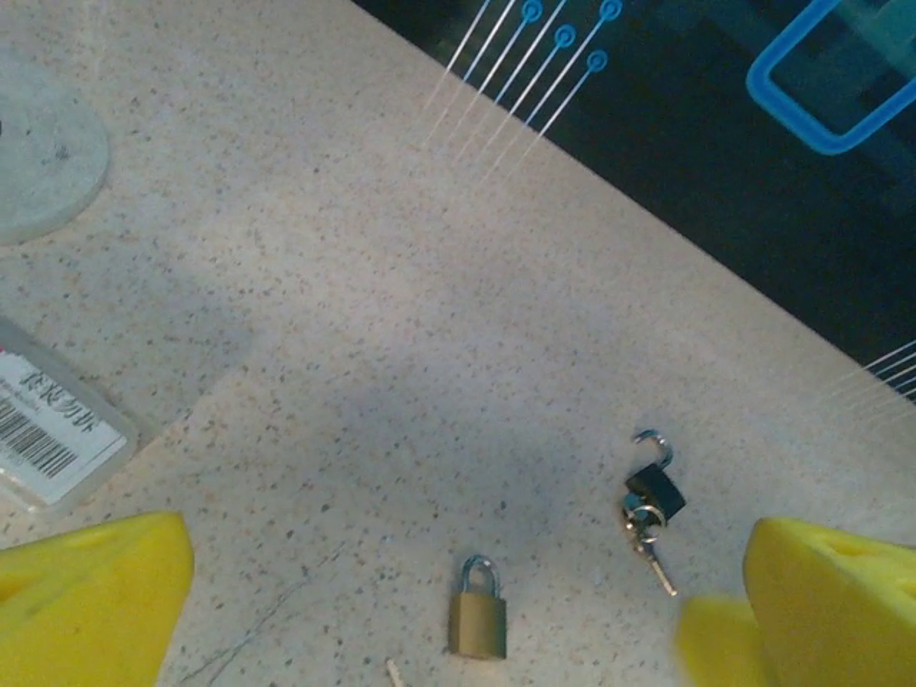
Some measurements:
Operator question: how far should I jog the arm left/right and up/down to center on the grey disc? Answer in mm. Return JSON. Use signs: + is right and up. -> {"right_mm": -195, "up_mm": 42}
How far must I translate sideways so my jaws align with the barcode label at [23, 437]? Answer in mm. Return JSON. Positive means right. -> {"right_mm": -145}
For alignment with the small brass padlock at [475, 611], how should the TCP move across and up or down in its own frame? Answer in mm. Return JSON. Positive means right and up. -> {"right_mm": 5, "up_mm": -138}
Tool tip moves 500 millimeters along its heading. Still short of the grey disc afterwards? Return JSON. -> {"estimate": false}
Distance from the jaw tips to the barcode label at [23, 437] along the approach axis? Answer in mm. Return JSON. -> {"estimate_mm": 77}
